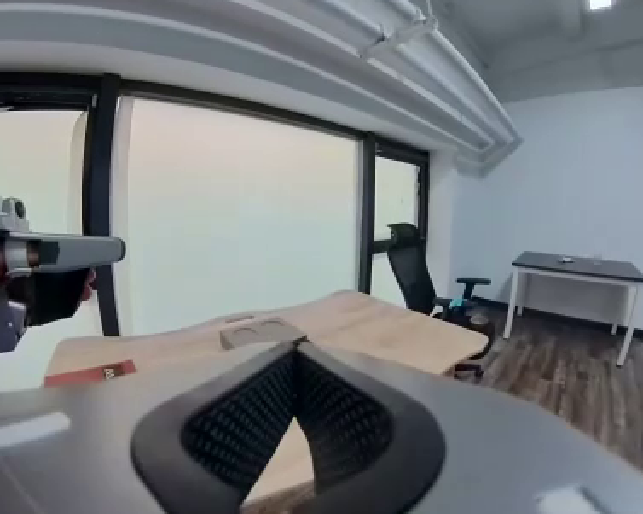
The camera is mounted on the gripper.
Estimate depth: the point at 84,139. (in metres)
About 0.763 m.
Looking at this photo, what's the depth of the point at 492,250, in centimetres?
About 293.1 cm from the camera.
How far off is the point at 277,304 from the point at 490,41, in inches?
My estimate is 148.4 in.
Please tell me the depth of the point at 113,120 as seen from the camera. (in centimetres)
The camera is 79.3 cm from the point at 113,120.
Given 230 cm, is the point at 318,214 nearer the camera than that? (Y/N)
Y
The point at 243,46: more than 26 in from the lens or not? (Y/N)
Y
